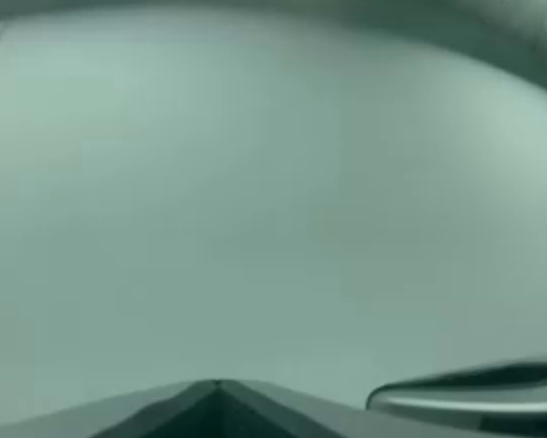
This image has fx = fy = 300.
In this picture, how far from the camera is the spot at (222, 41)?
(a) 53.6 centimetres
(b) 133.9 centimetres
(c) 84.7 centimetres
c
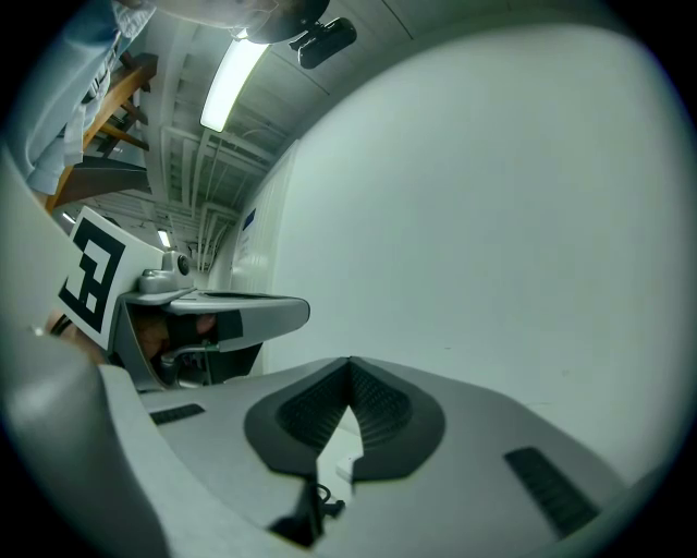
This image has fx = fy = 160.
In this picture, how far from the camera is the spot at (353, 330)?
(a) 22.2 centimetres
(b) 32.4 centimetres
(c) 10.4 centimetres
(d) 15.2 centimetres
b
